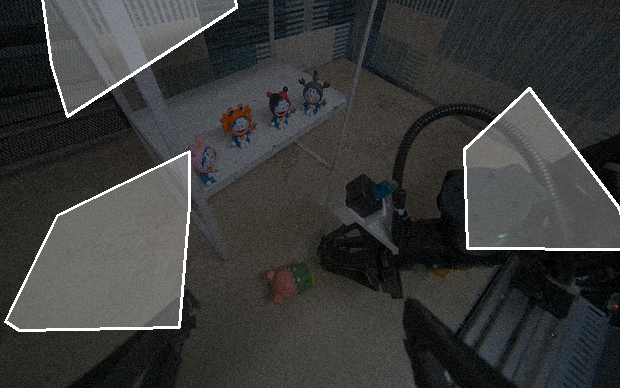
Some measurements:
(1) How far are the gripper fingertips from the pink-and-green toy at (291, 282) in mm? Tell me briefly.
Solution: 230mm, roughly.
